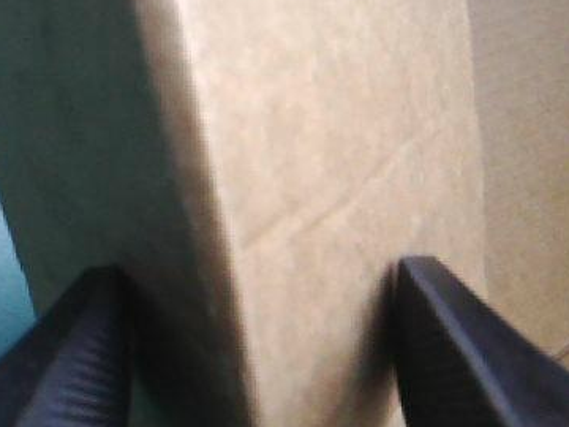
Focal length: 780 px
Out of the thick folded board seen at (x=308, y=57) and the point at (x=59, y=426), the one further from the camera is the thick folded board seen at (x=308, y=57).
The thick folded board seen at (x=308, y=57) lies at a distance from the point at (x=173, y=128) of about 3 cm.
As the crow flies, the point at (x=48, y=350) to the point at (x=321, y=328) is 4 cm.
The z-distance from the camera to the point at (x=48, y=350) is 9 cm.
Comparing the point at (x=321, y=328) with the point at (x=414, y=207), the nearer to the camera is the point at (x=321, y=328).
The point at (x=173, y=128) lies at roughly 9 cm from the camera.
